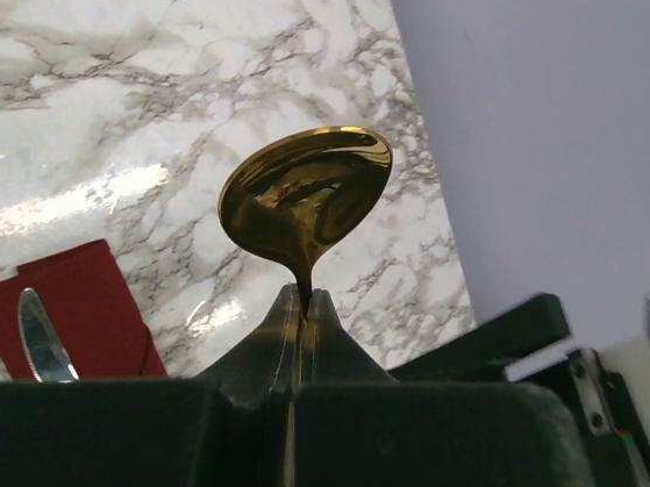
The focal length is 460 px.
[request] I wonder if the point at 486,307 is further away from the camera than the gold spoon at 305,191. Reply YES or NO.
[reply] YES
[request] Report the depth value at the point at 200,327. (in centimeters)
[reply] 41.1 centimeters
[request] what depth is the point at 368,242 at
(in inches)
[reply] 22.7 inches
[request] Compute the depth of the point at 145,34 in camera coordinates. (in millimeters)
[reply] 388 millimeters
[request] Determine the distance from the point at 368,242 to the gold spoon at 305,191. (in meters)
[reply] 0.460 meters
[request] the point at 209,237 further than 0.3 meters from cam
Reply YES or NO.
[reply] YES
